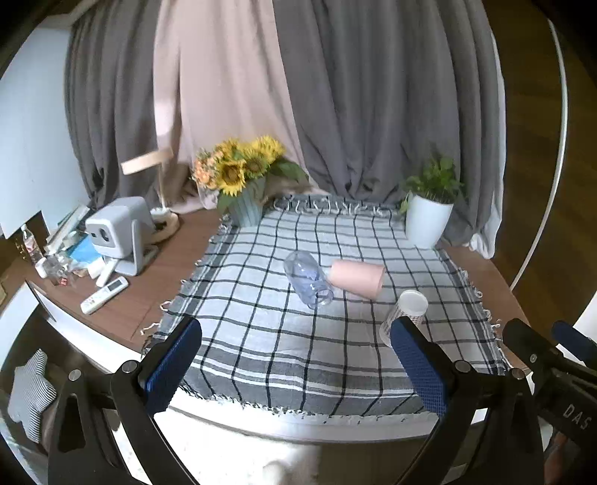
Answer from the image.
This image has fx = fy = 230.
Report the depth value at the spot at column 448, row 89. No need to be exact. Around 0.42 metres.
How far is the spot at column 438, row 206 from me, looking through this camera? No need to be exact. Depth: 0.51 metres.
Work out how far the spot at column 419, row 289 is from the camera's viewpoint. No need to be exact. Its depth is about 0.47 metres.
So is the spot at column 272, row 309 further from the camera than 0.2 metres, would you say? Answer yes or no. yes
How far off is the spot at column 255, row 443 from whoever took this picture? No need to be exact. Around 0.47 metres.
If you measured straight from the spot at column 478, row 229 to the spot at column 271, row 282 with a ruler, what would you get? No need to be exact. About 0.67 metres.
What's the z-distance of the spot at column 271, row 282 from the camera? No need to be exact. 0.51 metres.
